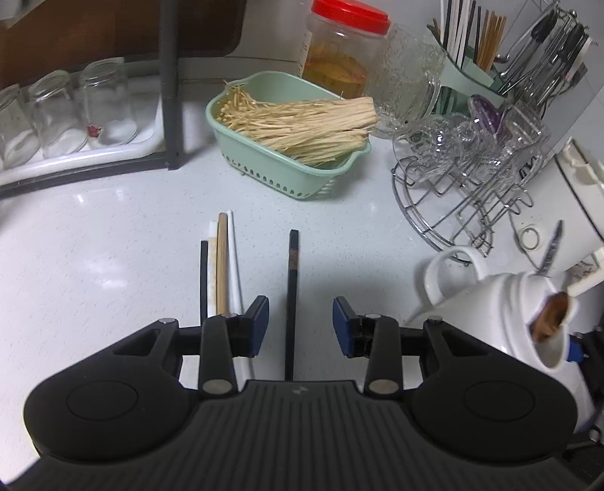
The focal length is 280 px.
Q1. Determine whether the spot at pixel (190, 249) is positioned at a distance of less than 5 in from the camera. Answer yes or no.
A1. no

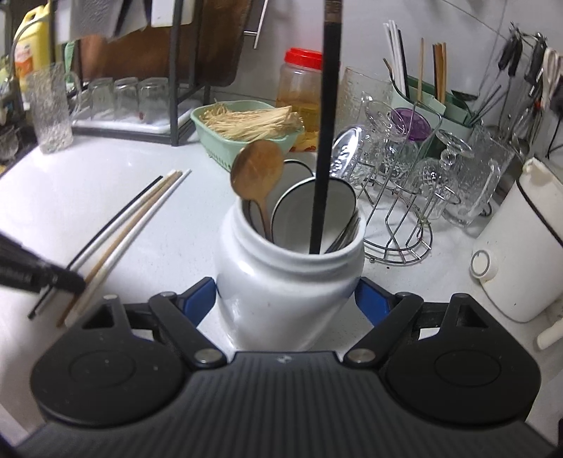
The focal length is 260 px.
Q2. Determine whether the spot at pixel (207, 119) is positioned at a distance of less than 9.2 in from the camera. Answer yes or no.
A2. no

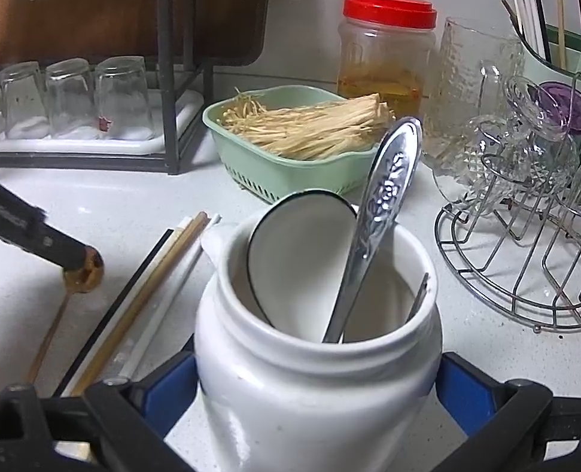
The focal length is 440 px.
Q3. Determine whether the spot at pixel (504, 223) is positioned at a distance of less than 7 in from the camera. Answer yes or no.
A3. no

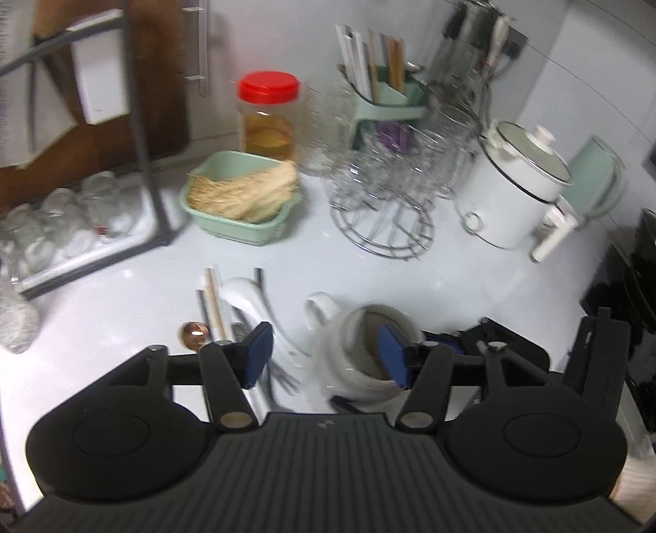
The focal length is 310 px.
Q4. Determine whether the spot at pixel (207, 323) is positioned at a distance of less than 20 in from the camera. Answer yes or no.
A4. yes

